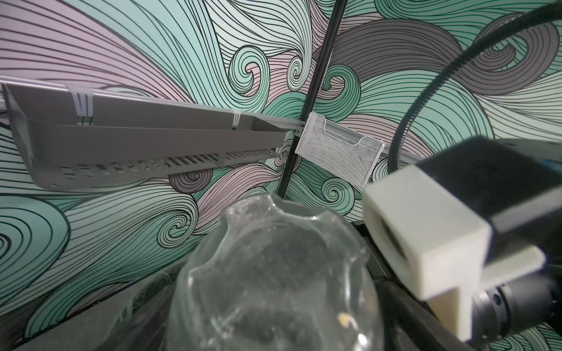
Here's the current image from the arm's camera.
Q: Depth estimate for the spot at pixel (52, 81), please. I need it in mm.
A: approximately 254mm
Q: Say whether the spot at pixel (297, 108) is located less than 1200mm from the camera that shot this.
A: yes
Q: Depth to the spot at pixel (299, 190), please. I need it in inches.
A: approximately 34.1in
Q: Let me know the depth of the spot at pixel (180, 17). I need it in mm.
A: approximately 332mm
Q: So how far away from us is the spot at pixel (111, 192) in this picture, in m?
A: approximately 0.366m
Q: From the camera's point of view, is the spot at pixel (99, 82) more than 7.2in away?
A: yes
